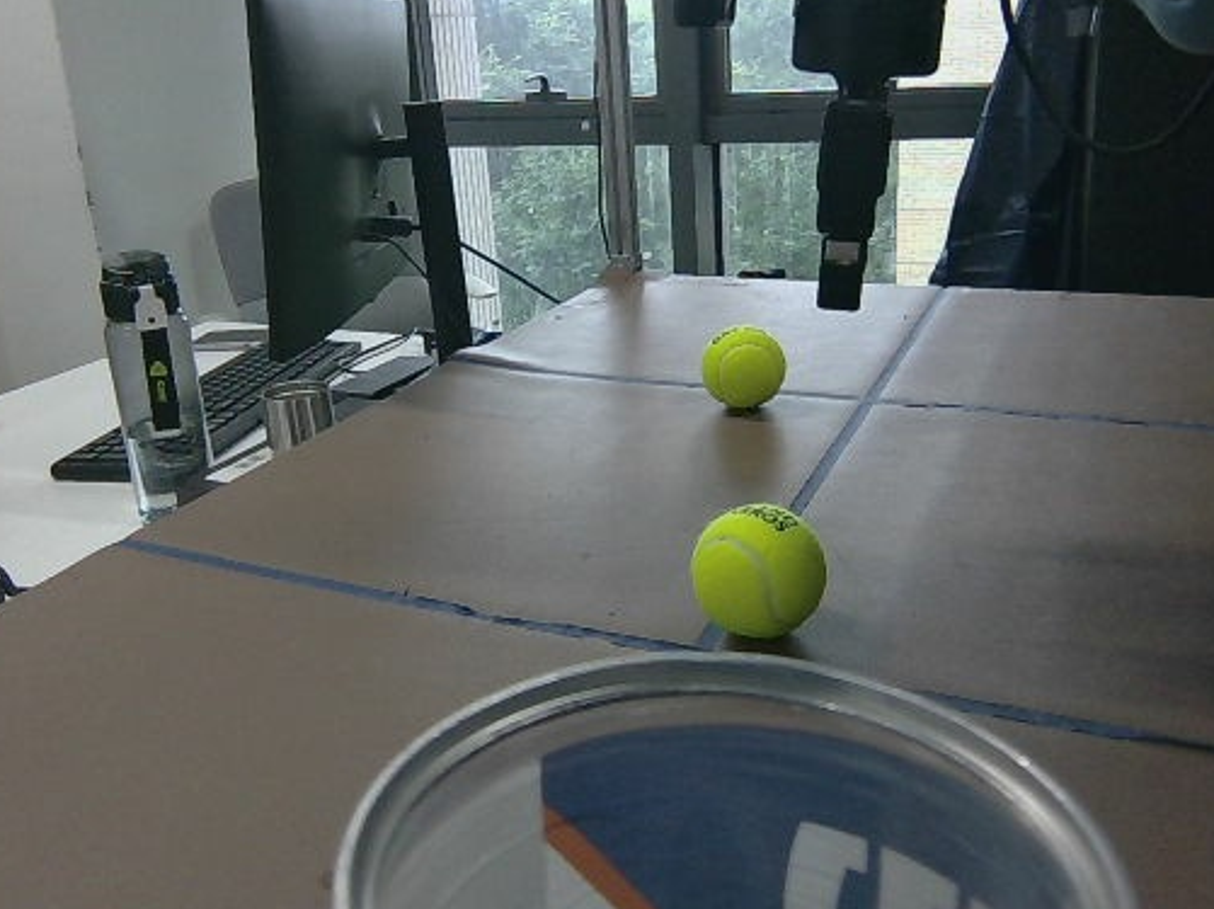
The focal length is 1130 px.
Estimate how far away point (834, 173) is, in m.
0.514
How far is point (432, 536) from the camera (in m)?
0.710
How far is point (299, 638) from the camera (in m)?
0.599
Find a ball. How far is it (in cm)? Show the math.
Location: (757, 566)
Endpoints: (691, 572), (825, 572)
Span in pixels = 825 - 691 = 134 px
Actual span ≈ 6.5 cm
Distance from the camera = focal length × actual span / span in pixels = 1130 × 6.5 / 134 = 54.8 cm
